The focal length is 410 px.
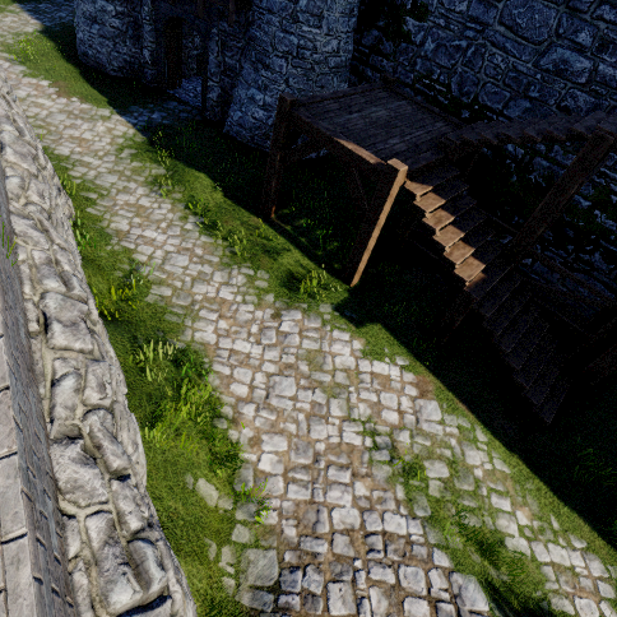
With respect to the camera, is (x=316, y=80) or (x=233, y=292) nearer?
(x=233, y=292)

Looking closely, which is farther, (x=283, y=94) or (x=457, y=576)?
(x=283, y=94)

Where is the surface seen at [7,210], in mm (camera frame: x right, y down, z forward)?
(-3186, -1042, 4161)

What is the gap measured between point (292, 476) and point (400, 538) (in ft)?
5.79

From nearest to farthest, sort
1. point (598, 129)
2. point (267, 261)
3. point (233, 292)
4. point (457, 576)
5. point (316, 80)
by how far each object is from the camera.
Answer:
1. point (457, 576)
2. point (598, 129)
3. point (233, 292)
4. point (267, 261)
5. point (316, 80)

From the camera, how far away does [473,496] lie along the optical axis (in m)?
7.06

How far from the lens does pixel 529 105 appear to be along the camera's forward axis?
9981 mm

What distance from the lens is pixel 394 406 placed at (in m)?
7.83

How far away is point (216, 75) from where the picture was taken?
1329 centimetres

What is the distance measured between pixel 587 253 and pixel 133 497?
38.9ft

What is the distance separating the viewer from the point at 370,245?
8.65 meters

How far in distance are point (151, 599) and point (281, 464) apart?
12.8 ft

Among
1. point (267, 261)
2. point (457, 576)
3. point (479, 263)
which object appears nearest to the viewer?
point (457, 576)

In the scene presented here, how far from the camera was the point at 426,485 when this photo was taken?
22.9 ft

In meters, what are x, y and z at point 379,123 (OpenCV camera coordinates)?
(1.60, -4.25, 8.96)

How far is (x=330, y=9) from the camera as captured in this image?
10067mm

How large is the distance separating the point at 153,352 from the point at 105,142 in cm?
865

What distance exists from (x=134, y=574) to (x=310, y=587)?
351 cm

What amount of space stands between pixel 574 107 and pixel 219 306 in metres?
9.49

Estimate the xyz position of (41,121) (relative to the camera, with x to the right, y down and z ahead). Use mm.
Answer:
(-8359, -5864, 12081)

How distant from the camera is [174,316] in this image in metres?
8.06

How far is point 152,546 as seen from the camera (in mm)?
3111
